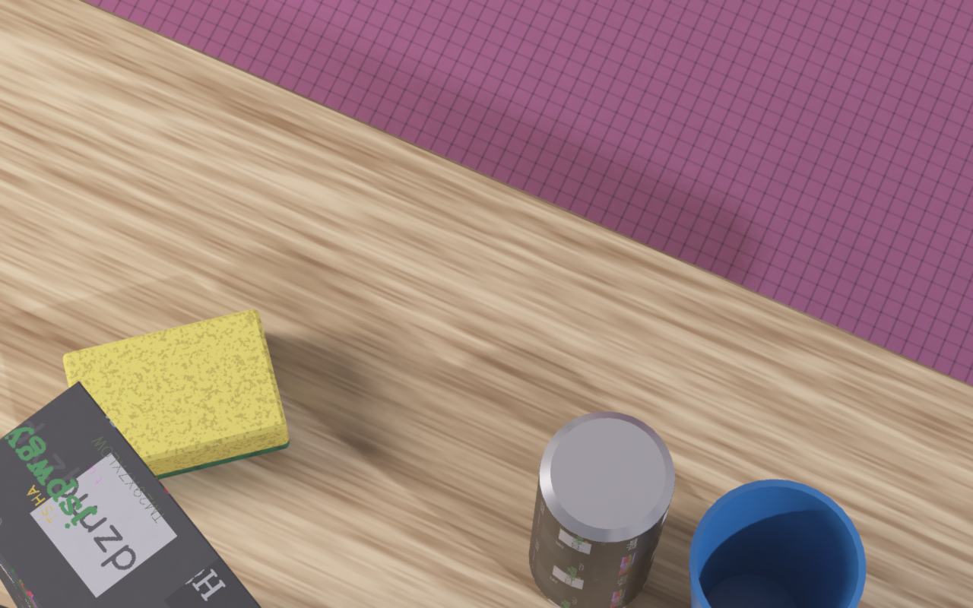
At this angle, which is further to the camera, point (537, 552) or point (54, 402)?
point (537, 552)

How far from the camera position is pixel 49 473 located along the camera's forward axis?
3.043ft

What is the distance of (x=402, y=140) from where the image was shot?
4.180 feet

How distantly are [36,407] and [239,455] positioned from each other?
93 mm

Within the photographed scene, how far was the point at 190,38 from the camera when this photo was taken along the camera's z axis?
2161mm

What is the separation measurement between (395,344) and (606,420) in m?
0.176

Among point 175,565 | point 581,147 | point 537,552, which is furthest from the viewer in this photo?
point 581,147

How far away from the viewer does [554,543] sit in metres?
1.113

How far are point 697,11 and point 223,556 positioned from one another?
1.065 meters

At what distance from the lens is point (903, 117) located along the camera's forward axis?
2149 millimetres

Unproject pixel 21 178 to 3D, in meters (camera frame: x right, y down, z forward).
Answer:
(-0.211, -0.057, 1.264)

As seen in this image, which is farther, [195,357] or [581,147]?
[581,147]

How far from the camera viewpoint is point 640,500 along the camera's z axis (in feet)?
3.541

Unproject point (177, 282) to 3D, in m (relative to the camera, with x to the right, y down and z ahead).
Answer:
(-0.139, -0.010, 1.248)

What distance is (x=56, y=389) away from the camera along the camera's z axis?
1230 millimetres

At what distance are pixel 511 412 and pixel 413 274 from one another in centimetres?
7.8

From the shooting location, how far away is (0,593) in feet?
3.933
